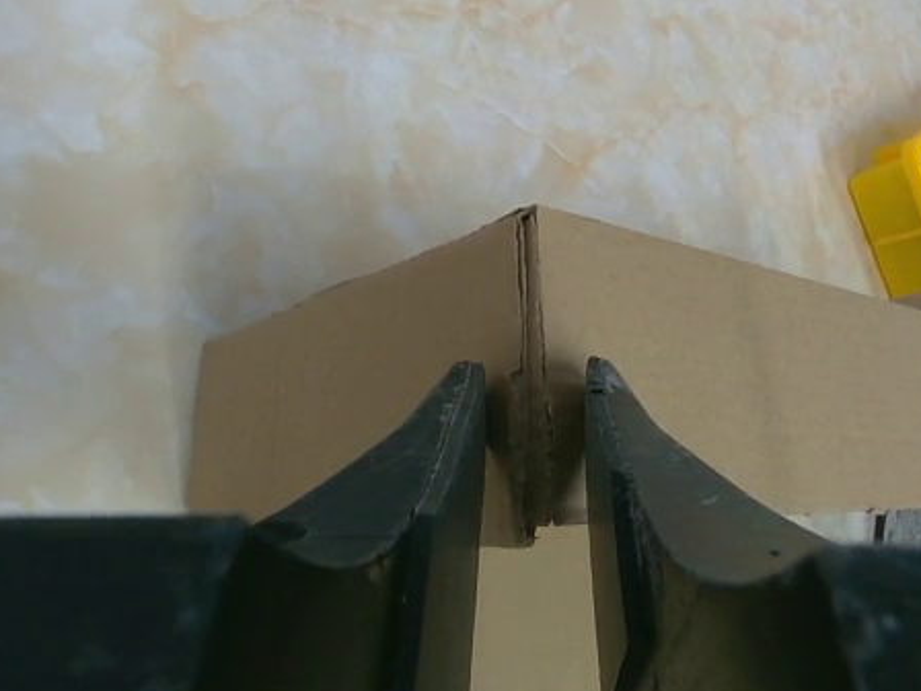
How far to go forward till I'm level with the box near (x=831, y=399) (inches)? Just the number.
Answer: 1.0
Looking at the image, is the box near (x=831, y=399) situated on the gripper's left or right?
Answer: right
